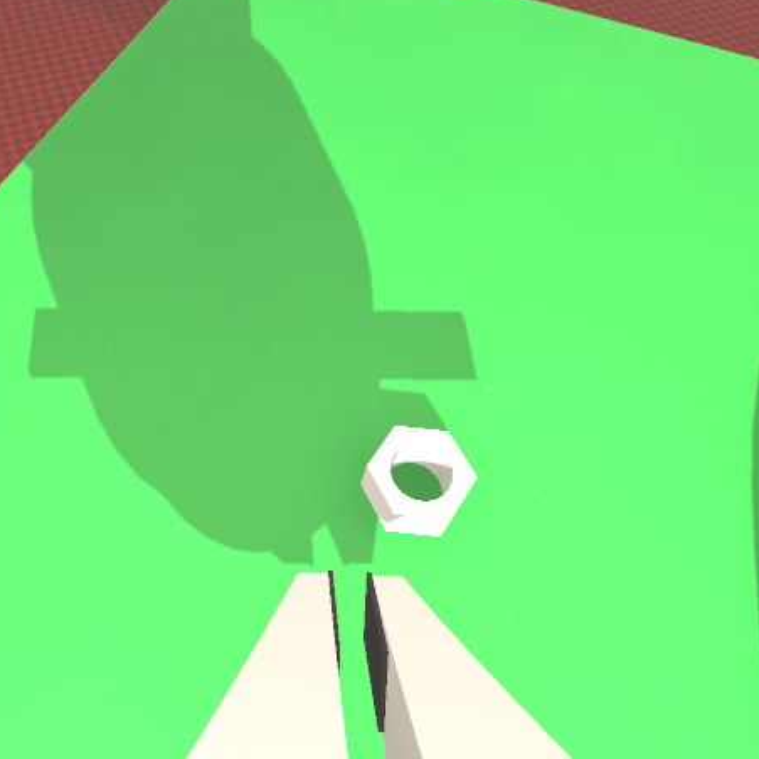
Give the distance from the end effector fingertips to the nut located at (429, 456). Use cm. 4.0 centimetres
left/right + up/down from the gripper's centerline to the spot at (517, 403)
Use cm. 4.1 centimetres to the right, 2.7 centimetres up
How much farther forward along the gripper's axis is the spot at (342, 339) than the fingertips? Use cm. 5.5 centimetres
how far is the spot at (517, 403) in front of gripper along the direction its pointing
Use cm. 4.6 centimetres
